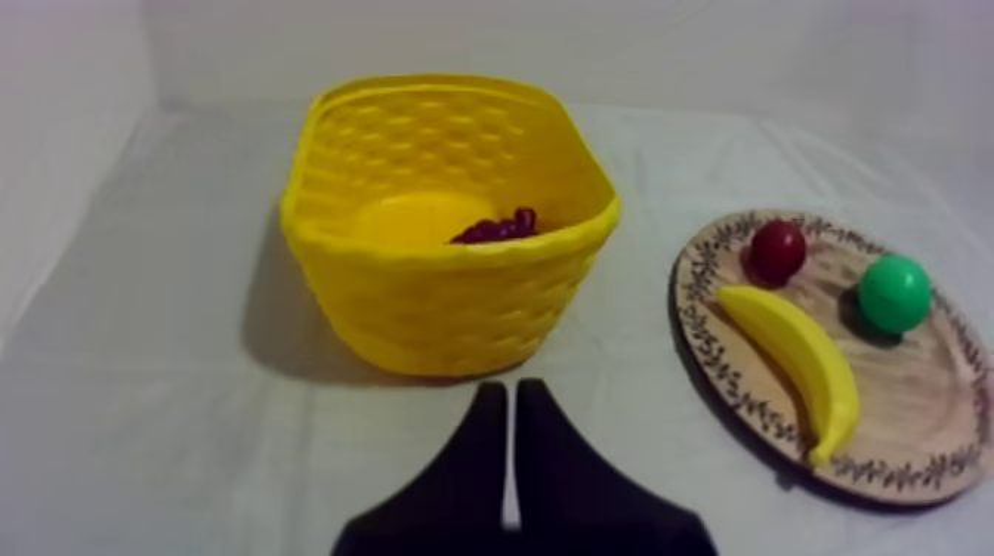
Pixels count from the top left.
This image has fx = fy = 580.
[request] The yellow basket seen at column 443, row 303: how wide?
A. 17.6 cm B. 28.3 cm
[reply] A
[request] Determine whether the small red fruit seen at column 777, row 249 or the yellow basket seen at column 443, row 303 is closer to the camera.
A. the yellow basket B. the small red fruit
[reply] A
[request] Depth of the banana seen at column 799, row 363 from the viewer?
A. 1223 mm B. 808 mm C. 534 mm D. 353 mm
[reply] D
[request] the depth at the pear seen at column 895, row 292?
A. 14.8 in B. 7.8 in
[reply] A
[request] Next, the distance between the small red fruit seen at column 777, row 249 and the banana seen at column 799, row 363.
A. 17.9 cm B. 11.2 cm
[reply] B
